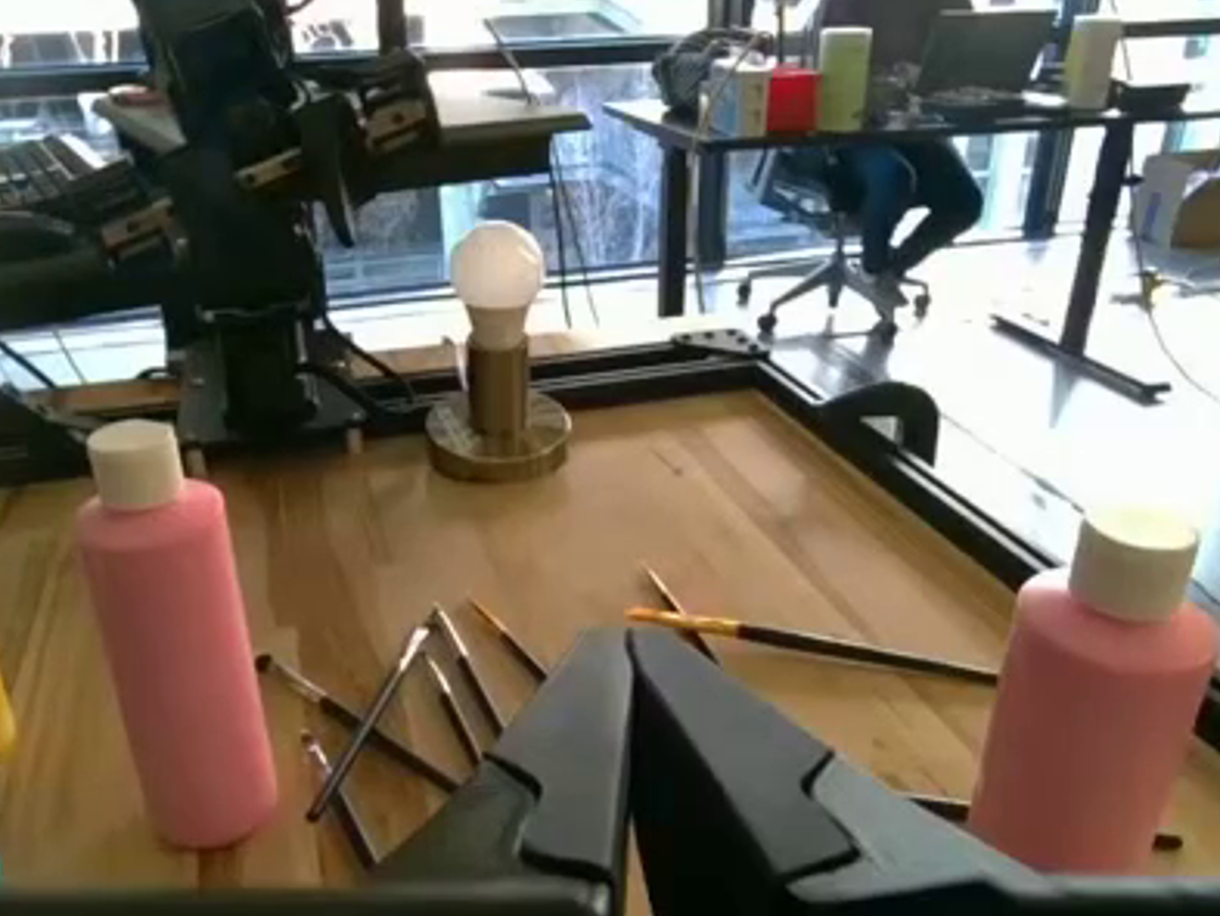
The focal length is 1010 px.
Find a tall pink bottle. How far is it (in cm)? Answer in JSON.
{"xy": [156, 551], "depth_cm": 32.0}
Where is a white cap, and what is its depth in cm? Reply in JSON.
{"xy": [1134, 541], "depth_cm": 24.9}
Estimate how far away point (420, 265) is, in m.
3.641
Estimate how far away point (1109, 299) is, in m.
3.550
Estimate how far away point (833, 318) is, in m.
3.526
